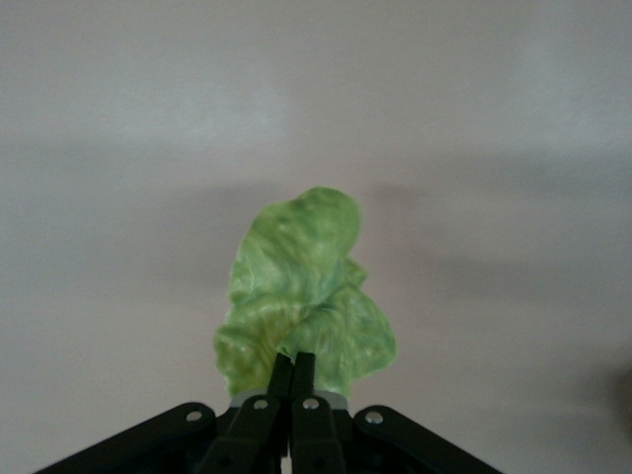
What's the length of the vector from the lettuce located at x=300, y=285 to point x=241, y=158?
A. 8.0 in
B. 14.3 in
A
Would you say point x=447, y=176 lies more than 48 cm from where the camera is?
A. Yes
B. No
B
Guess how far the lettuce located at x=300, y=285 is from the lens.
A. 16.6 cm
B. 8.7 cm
A
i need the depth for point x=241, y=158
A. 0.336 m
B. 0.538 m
A
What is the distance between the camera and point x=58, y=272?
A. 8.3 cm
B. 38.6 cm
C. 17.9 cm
B
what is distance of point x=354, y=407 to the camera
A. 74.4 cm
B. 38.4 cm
B
